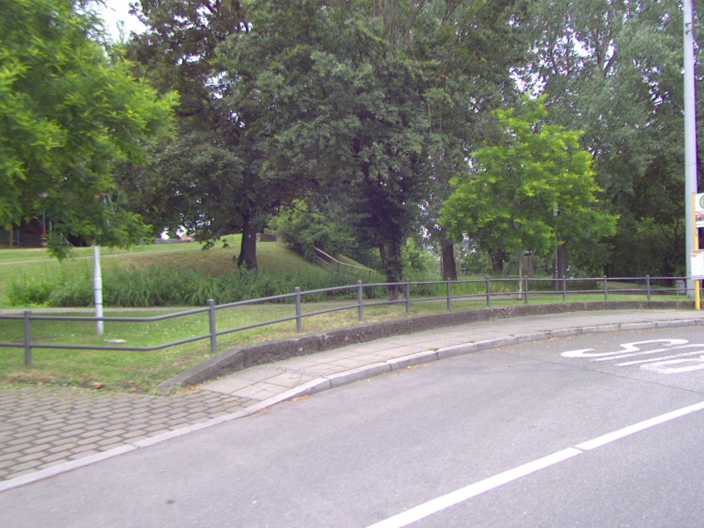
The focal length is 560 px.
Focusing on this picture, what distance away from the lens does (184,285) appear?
1863 centimetres

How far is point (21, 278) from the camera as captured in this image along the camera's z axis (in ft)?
57.4

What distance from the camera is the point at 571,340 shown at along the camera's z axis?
1082cm

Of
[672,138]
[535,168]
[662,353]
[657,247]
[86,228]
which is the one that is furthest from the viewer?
[657,247]

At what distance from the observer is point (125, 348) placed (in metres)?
7.85

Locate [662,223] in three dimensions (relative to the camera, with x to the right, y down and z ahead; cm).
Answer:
(2389, -302, 4401)

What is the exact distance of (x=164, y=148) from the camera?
58.4 ft

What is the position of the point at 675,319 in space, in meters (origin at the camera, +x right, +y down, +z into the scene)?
(7.70, 1.27, 13.65)

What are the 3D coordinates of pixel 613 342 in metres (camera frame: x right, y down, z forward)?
(4.85, 1.41, 10.56)

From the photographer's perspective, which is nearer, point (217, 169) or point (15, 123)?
point (15, 123)

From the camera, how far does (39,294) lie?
17.5m

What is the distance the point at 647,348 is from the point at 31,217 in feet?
44.2

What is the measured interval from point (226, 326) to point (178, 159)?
12954 mm

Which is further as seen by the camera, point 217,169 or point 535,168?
point 217,169

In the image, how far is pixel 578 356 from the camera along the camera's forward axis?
29.5 ft

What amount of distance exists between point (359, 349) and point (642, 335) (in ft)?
21.7

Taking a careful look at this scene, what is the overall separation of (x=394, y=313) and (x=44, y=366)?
20.7ft

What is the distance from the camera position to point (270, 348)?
754cm

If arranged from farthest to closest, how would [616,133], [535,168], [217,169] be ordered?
[616,133], [217,169], [535,168]

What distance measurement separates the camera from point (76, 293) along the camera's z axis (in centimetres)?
1668

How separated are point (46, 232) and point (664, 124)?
2867 centimetres

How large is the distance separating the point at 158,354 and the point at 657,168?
3182 centimetres

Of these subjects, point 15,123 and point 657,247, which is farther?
point 657,247
